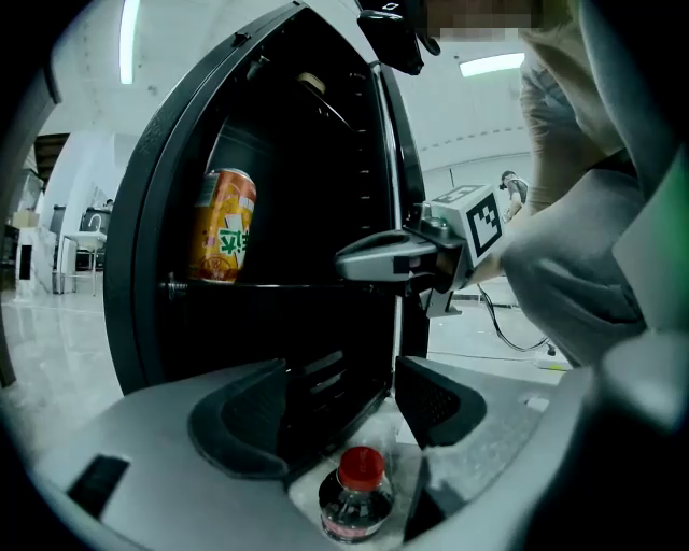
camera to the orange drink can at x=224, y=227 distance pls About 5.2 inches.
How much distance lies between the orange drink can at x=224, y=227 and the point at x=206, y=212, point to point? About 1.0 inches.
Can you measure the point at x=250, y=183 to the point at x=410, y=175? About 12.6 inches.
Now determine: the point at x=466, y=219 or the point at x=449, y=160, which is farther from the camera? The point at x=449, y=160.
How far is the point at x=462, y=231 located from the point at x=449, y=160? About 155.8 inches.
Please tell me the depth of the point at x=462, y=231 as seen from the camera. About 6.2 inches.
